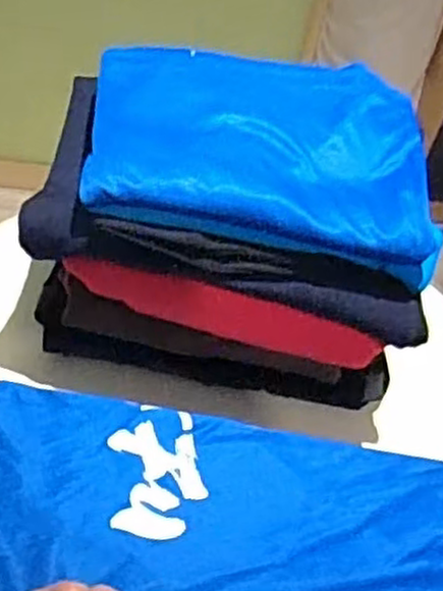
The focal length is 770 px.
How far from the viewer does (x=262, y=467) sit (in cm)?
65.5

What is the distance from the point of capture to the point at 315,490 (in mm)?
648

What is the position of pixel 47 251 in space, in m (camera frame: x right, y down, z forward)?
(-0.135, -0.034, 0.585)

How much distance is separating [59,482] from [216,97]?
335mm

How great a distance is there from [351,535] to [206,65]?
406 millimetres

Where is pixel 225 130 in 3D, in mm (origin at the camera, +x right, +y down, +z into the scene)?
(1, -126, 608)

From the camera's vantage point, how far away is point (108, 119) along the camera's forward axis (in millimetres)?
602

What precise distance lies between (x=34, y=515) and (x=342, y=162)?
1.187ft

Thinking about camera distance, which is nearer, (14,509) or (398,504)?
(14,509)

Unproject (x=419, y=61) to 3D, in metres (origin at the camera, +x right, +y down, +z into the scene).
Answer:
(0.369, -0.441, 1.557)

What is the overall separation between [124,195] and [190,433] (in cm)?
22.4

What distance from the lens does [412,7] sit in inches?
58.64

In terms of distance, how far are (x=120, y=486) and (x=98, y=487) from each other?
19 mm

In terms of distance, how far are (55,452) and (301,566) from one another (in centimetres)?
21.6

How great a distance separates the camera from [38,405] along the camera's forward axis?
641 millimetres

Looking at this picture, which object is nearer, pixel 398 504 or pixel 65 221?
pixel 65 221

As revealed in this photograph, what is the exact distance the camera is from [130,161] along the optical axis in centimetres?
56.3

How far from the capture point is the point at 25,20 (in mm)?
1421

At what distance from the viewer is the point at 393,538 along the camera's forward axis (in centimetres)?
62.5

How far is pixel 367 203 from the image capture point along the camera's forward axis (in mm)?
584
